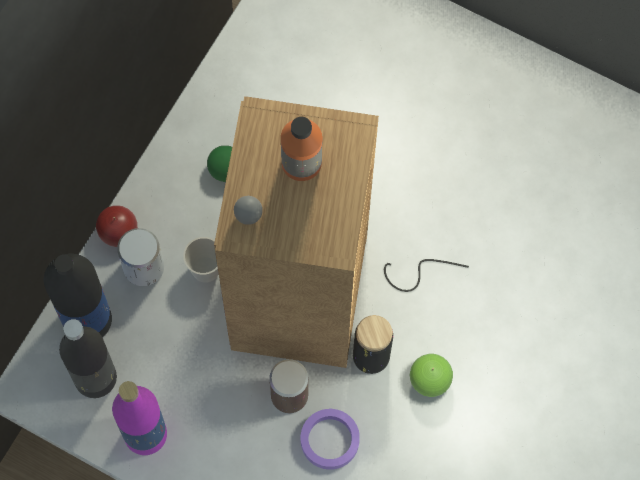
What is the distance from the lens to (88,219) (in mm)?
3605

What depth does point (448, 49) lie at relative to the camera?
10.512 feet

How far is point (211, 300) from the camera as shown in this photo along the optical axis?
3032mm

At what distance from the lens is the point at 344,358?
293.6 centimetres

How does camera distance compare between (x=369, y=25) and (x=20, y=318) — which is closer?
(x=369, y=25)

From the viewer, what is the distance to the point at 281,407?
293.1cm

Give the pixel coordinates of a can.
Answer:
(140, 257)

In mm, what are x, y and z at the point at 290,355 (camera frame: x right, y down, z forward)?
(-52, 203, 2972)

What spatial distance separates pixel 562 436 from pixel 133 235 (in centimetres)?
82.9

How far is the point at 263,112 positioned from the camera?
8.440 feet

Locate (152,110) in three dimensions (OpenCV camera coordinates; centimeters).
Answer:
(-36.2, -28.0, 365.2)

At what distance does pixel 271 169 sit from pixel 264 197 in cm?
4.6

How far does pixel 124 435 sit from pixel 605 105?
3.588 feet

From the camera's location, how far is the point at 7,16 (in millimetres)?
2686

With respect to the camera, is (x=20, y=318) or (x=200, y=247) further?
(x=20, y=318)

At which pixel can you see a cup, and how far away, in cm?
[201,259], 305.4 cm

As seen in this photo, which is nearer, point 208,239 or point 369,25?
point 208,239

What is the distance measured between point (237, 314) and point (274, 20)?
0.697m

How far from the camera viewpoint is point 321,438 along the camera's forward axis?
2948mm
